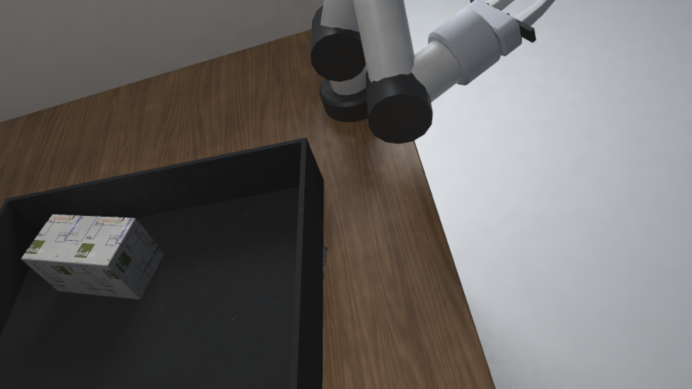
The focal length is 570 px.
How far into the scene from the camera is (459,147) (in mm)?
1764

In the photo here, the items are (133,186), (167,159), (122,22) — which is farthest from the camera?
(122,22)

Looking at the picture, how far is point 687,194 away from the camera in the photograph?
1.453 meters

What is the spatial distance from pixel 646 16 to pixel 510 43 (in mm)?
1644

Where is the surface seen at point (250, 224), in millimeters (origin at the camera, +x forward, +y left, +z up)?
(686, 116, -37)

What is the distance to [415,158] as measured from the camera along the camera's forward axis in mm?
696

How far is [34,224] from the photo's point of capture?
753 millimetres

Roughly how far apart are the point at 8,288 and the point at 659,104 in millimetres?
1706

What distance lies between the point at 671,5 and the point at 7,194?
81.81 inches

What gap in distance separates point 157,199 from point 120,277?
13.2cm

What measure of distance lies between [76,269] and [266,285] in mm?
211

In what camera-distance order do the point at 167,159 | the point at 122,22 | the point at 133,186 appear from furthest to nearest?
the point at 122,22
the point at 167,159
the point at 133,186

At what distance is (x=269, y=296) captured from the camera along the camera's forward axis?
0.609 m

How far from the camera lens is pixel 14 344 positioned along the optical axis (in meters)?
0.654

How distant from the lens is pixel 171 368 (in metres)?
0.580

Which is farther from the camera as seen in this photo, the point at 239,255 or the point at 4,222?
the point at 4,222

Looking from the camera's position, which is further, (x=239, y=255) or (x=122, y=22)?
(x=122, y=22)

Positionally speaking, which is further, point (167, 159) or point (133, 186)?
point (167, 159)

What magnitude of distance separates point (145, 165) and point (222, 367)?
0.371 m

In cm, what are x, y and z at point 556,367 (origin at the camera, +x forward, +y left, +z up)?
(125.0, -46.4, -38.1)

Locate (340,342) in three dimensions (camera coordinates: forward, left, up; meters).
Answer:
(0.556, 0.006, -0.145)

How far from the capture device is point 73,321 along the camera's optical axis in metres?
0.655

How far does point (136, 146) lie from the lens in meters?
0.858
